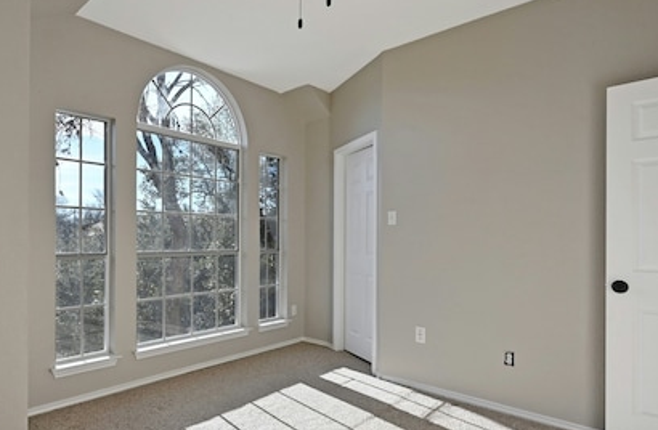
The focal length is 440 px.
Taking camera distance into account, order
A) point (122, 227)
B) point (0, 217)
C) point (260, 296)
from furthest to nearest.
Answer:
1. point (260, 296)
2. point (122, 227)
3. point (0, 217)

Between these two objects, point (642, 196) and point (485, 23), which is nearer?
point (642, 196)

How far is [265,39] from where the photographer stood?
11.3ft

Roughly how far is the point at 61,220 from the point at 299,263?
8.14 ft

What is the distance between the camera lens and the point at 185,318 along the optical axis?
362 centimetres

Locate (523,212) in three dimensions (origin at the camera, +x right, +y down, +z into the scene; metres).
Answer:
(1.21, 0.00, 3.09)

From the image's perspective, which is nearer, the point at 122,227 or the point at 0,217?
the point at 0,217

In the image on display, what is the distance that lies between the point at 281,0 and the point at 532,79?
167 cm

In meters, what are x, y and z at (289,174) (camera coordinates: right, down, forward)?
(-0.44, -0.42, 4.66)

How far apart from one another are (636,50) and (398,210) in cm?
165

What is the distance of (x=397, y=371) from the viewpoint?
3.56 metres

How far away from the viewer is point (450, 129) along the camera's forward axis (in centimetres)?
340

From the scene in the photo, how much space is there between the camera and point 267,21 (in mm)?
3185

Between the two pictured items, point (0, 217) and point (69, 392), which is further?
point (69, 392)

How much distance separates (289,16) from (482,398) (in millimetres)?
2939

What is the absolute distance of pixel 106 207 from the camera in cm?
306

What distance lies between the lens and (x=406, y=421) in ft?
9.24

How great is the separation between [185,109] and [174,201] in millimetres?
795

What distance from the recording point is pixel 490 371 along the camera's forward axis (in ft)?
10.4

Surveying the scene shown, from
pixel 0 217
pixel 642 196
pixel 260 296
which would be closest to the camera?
pixel 0 217

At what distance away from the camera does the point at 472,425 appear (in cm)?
281

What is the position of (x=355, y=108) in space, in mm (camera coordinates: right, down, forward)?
(207, -972, 4228)

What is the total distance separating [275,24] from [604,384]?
3.08 meters
